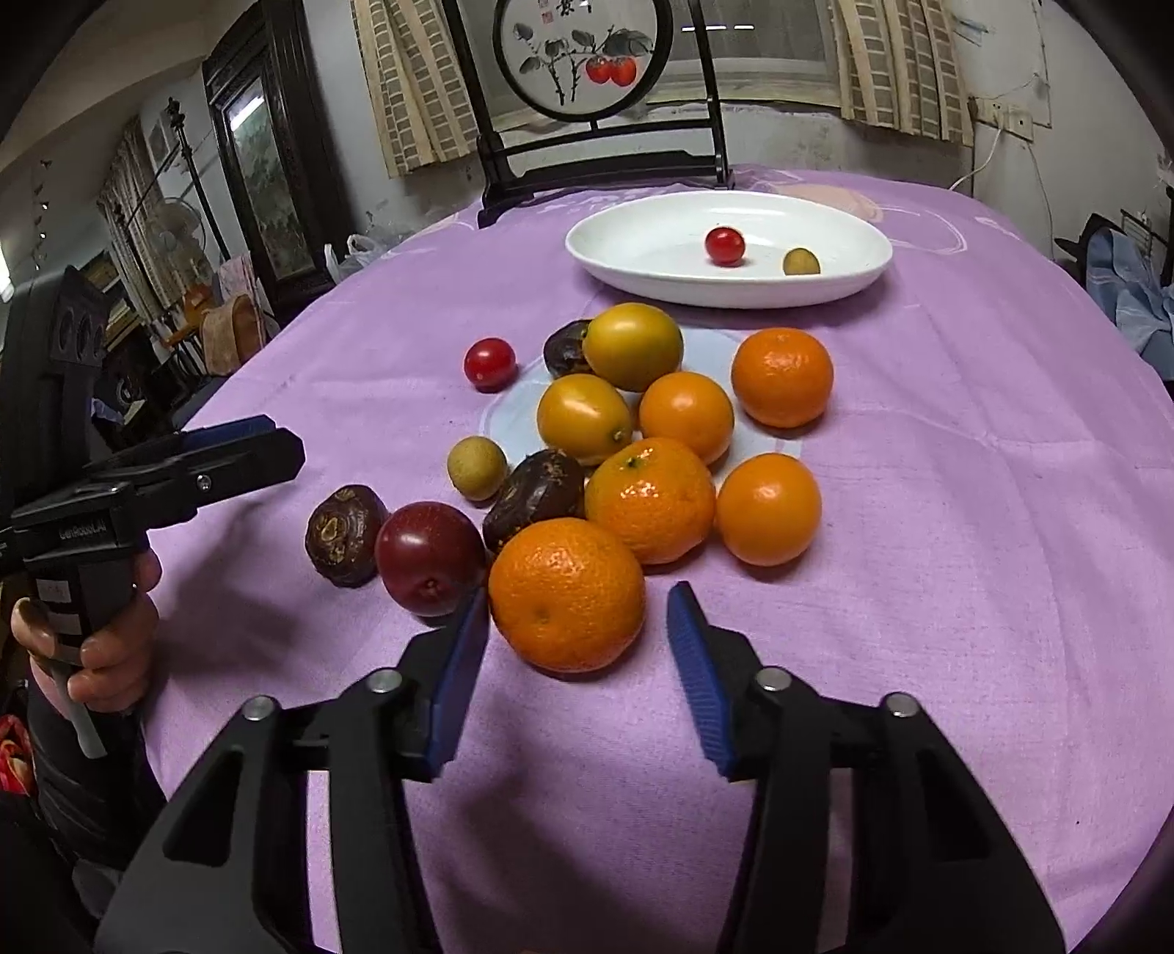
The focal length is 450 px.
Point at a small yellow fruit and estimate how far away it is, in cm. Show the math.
Location: (478, 467)
Edge pixels: (456, 489), (498, 446)
Size in the image = √((498 - 456)² + (489 - 446)²) = 60 px
Physical size ≈ 2.5 cm
Distance = focal length · physical size / size in the image = 450 · 2.5 / 60 = 18.8 cm
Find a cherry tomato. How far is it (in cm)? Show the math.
Location: (489, 362)
Edge pixels: (468, 380), (512, 349)
Size in the image = √((512 - 468)² + (380 - 349)²) = 54 px
Physical size ≈ 3.0 cm
Distance = focal length · physical size / size in the image = 450 · 3.0 / 54 = 25.0 cm
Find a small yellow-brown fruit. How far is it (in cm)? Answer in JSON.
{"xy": [801, 263], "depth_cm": 24.1}
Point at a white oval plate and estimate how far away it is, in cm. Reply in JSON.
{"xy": [646, 257], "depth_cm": 34.0}
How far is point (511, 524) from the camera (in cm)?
14.1
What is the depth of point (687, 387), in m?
0.162
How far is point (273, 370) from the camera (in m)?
0.358
